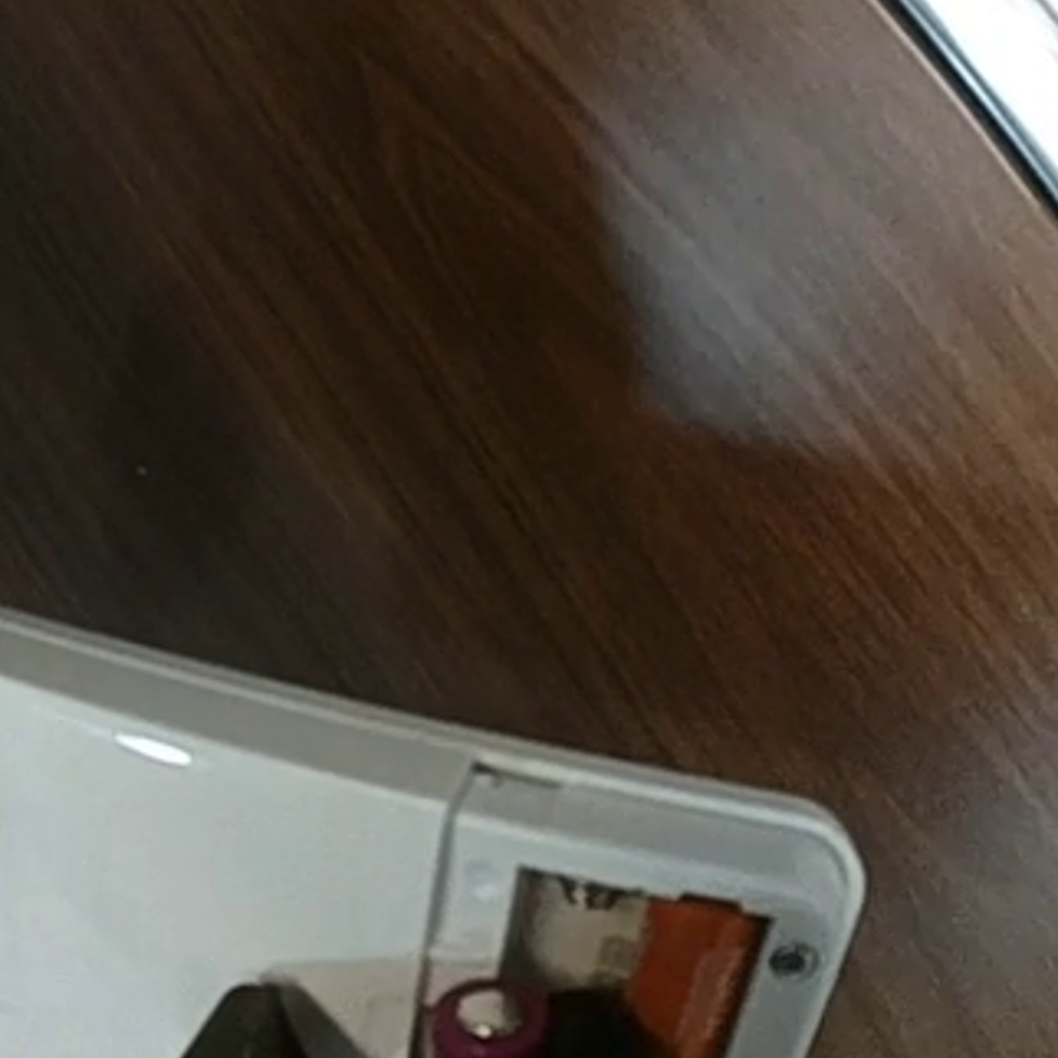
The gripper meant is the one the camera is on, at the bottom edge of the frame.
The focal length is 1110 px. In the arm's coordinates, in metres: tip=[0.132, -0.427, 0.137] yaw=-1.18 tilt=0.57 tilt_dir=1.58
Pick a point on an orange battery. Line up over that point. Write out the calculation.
Orange battery: at (685, 990)
Going straight down, the gripper lands at: (414, 1036)
Error right in the image ≈ 0.023 m
Error up in the image ≈ 0.010 m
Image right, in the arm's axes = (cos(yaw), sin(yaw)) = (cos(-1.18), sin(-1.18)) = (0.381, -0.925)
Image up, in the arm's axes = (-sin(yaw), cos(yaw)) = (0.925, 0.381)
Move = error right × image right + error up × image up = 0.023 × (0.381, -0.925) + 0.010 × (0.925, 0.381) = (0.018, -0.017) m
New position = tip + move = (0.132, -0.427) + (0.018, -0.017) = (0.150, -0.444) m
Length of the move = √(0.018² + (-0.017)²) = 0.025 m
Already lined up (within 0.02 m)? 0.025 ≥ 0.02, so no
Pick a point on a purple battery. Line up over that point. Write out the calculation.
Purple battery: at (487, 1023)
Going straight down, the gripper lands at: (414, 1036)
Error right in the image ≈ 0.010 m
Error up in the image ≈ 0.009 m
Image right, in the arm's axes = (cos(yaw), sin(yaw)) = (cos(-1.18), sin(-1.18)) = (0.381, -0.925)
Image up, in the arm's axes = (-sin(yaw), cos(yaw)) = (0.925, 0.381)
Move = error right × image right + error up × image up = 0.010 × (0.381, -0.925) + 0.009 × (0.925, 0.381) = (0.012, -0.006) m
New position = tip + move = (0.132, -0.427) + (0.012, -0.006) = (0.144, -0.433) m
Length of the move = √(0.012² + (-0.006)²) = 0.013 m
Already lined up (within 0.02 m)? 0.013 < 0.02, so yes
